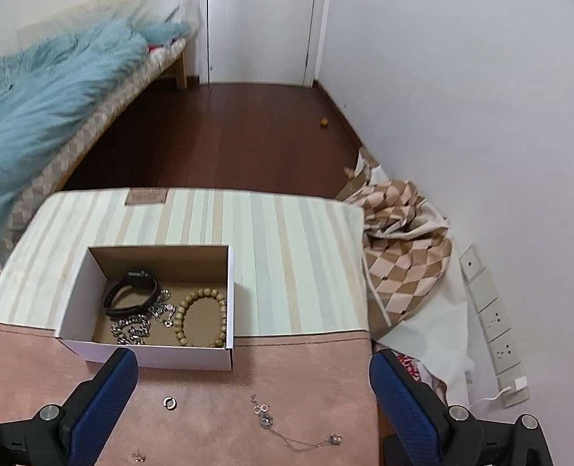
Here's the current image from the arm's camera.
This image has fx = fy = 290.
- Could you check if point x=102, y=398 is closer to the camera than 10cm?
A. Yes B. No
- A
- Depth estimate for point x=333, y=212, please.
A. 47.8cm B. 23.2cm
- A
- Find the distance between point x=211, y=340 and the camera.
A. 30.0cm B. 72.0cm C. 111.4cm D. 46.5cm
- A
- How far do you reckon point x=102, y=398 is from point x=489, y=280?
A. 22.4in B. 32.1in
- B
